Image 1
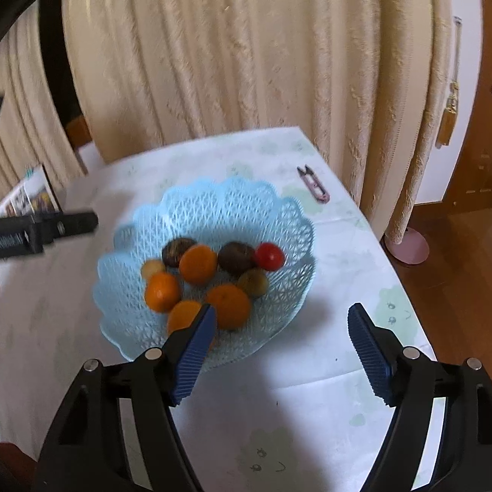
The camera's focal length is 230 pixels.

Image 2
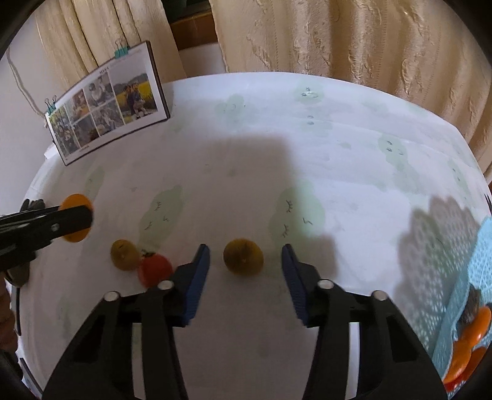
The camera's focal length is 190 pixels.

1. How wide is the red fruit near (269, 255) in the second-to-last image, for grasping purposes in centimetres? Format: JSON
{"estimate_cm": 3.0}
